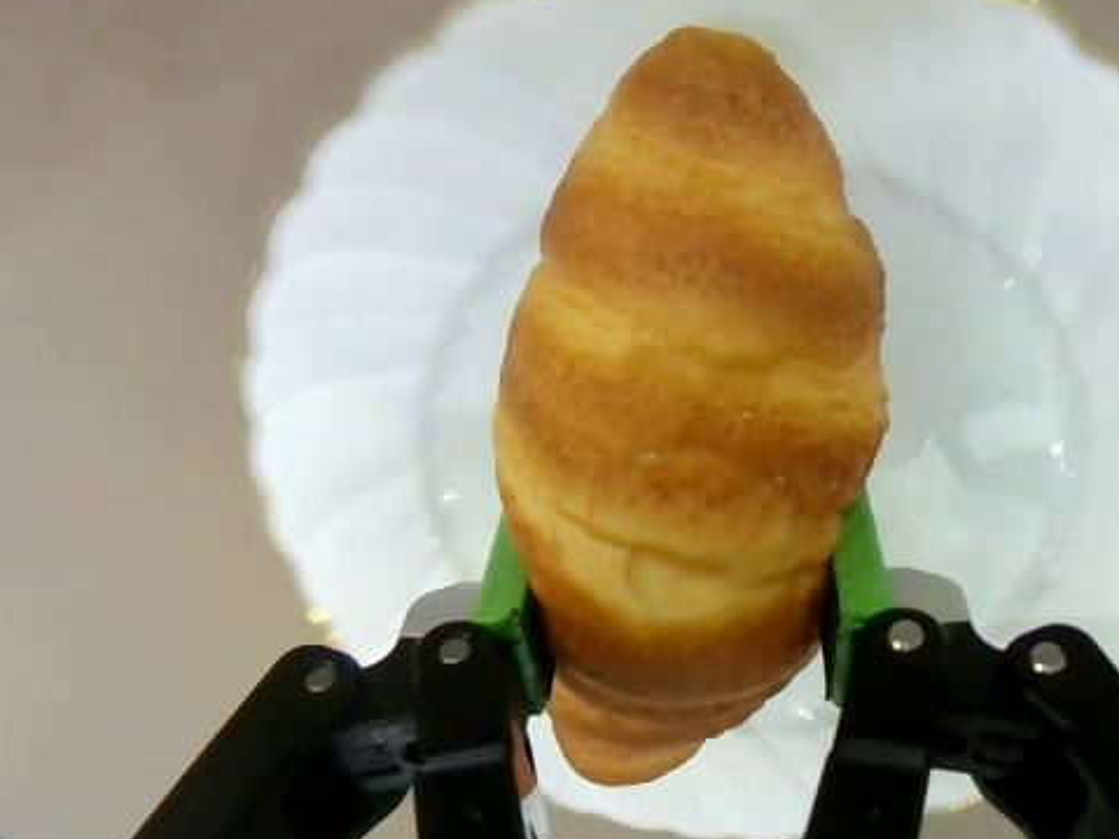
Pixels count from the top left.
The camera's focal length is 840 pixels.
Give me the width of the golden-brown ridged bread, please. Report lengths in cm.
5.3
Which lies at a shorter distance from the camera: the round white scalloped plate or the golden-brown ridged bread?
golden-brown ridged bread
